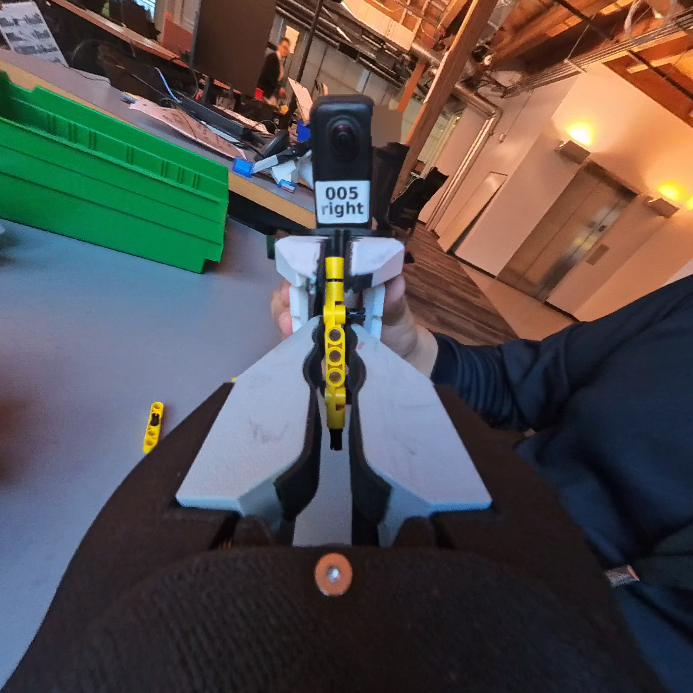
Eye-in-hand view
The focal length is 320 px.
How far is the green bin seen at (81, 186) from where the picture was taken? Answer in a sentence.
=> I'd estimate 326 millimetres.
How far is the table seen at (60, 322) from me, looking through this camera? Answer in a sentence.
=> The depth is 261 millimetres.
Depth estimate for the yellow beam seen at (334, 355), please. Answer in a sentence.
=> The camera is 122 millimetres from the yellow beam seen at (334, 355).
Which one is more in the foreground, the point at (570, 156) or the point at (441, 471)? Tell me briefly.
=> the point at (441, 471)
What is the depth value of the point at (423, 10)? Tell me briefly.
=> 5097 millimetres or so.
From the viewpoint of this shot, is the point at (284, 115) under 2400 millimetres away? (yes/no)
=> no
